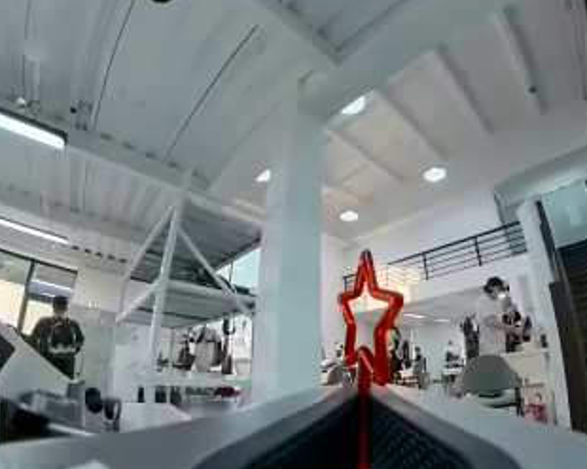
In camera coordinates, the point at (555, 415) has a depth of 4.5 ft.
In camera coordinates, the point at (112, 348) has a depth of 15.0 ft.
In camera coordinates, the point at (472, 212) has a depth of 20.5 ft.
